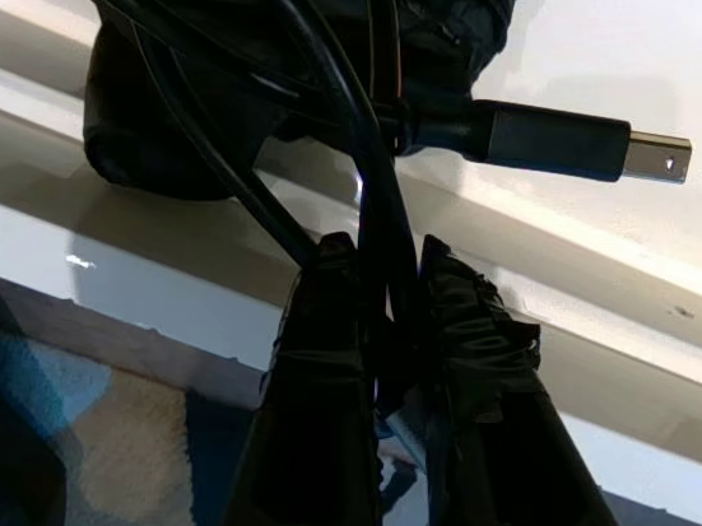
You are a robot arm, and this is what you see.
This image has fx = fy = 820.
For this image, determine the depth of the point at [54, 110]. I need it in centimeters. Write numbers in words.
Twenty-four centimetres

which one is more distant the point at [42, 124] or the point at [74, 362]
The point at [74, 362]

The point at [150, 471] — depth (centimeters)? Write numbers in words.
Seventy-one centimetres

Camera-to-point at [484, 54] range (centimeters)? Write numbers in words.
Twenty-three centimetres

